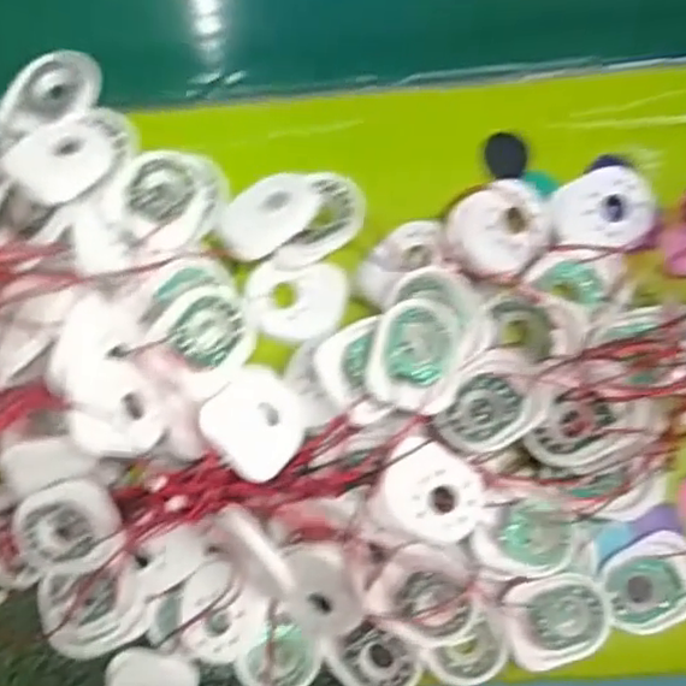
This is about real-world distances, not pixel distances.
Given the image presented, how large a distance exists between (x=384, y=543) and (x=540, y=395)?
0.117m

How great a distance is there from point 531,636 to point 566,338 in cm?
16.3

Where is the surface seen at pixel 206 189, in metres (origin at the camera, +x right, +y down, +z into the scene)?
(-0.078, -0.081, 0.442)

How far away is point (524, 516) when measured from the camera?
394 mm

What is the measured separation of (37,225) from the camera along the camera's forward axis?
0.412m

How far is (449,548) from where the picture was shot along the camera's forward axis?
1.277ft

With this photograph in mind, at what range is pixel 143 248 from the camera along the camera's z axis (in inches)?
16.24

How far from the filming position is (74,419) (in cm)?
34.6

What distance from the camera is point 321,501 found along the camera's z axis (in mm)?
374

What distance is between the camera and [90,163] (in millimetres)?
432

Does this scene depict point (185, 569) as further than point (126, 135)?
No

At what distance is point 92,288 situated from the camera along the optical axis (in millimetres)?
407

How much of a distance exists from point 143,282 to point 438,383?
16.6cm

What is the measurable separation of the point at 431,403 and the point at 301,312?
94 millimetres

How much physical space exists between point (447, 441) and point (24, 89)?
0.321 metres

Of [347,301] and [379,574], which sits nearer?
[379,574]

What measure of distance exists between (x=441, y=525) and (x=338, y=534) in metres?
0.053

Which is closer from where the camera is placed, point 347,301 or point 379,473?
point 379,473

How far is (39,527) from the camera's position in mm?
378

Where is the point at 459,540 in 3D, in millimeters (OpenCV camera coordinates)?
(61, 106, 387)

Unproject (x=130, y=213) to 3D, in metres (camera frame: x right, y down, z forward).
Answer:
(-0.116, -0.065, 0.420)
